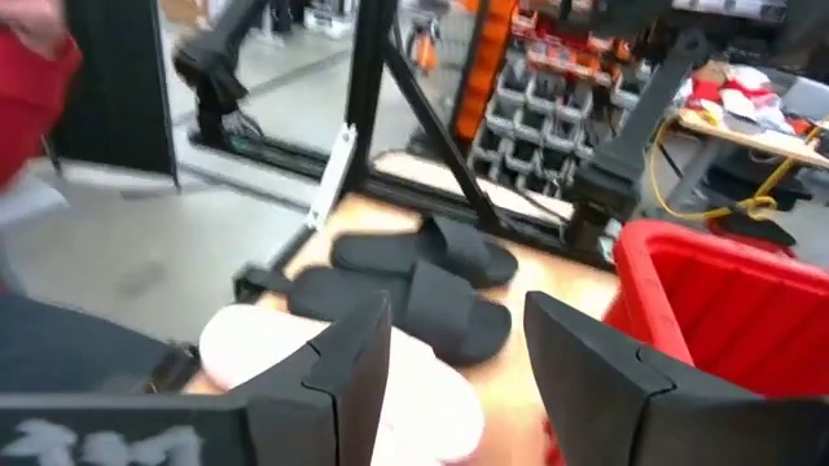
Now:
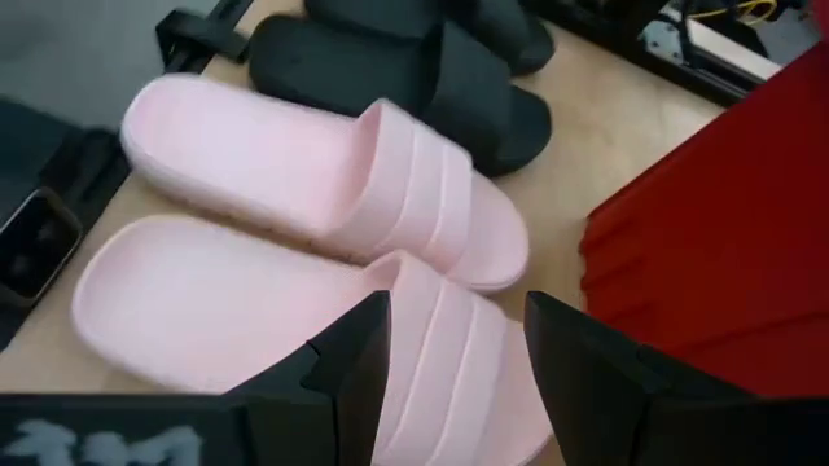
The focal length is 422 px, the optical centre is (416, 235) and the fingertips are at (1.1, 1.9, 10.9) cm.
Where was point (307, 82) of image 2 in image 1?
[324, 305]
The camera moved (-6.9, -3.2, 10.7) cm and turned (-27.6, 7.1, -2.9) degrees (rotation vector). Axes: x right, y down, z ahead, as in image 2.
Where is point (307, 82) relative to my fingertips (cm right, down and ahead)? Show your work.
Same point in image 1: (324, 305)
Lens distortion: small
With the camera's turn undone = (324, 305) rotated by (27.6, -7.1, 2.9) degrees = (263, 88)
Parallax in x = 263 − 307 = -44 px
Pixels from centre = 263 − 416 = -153 px
Depth = (focal length × move right − pixels from centre × move ahead) ÷ parallax = (422 × (-6.9) − (-153) × 10.7) ÷ (-44) = (-2911.8 − (-1637.1)) ÷ (-44) = -1274.7 ÷ (-44) = 29.0 cm
Right of the camera = (x − centre x) × depth ÷ focal length = (307 − 416) × 29.0 ÷ 422 = -7.5 cm
Down from the camera = (y − centre y) × depth ÷ focal length = (82 − 235) × 29.0 ÷ 422 = -10.5 cm
Offset = (right, down, depth) − fingertips = (-7.5, -10.5, 29.0) − (1.1, 1.9, 10.9) = (-8.6, -12.4, 18.1) cm
Would closing now pinch that exact spot? no
